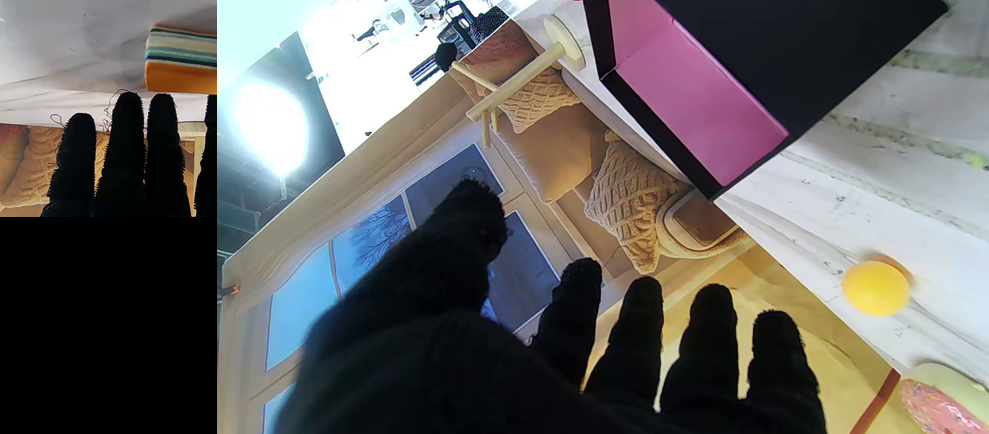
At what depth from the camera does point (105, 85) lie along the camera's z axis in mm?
147

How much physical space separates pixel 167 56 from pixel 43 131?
1.688 feet

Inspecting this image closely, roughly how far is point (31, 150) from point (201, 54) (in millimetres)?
532

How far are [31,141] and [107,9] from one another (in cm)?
52.6

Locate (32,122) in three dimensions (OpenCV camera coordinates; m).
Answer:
(-0.113, 0.021, 0.363)

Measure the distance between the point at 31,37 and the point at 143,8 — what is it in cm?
5.4

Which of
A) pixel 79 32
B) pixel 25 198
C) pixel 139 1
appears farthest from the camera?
pixel 25 198

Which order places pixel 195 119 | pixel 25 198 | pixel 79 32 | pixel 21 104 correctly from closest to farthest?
pixel 79 32, pixel 195 119, pixel 21 104, pixel 25 198

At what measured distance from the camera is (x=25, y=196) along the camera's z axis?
527 mm

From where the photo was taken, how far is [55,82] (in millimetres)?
157

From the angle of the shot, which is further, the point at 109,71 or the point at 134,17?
the point at 109,71

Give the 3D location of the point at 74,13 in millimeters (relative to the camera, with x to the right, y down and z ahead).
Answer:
(-11, -34, 78)

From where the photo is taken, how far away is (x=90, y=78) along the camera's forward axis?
0.454 ft

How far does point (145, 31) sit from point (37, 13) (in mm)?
39

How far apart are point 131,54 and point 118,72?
0.026m

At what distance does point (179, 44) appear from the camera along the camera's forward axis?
0.078 metres

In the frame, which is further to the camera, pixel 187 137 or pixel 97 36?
pixel 187 137

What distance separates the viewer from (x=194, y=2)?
0.061 meters

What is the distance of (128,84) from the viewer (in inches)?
5.55

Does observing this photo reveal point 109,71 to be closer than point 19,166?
Yes

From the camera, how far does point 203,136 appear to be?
0.250 m

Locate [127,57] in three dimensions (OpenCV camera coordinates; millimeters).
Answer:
(9, -25, 104)

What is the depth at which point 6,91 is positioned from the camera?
0.649 feet
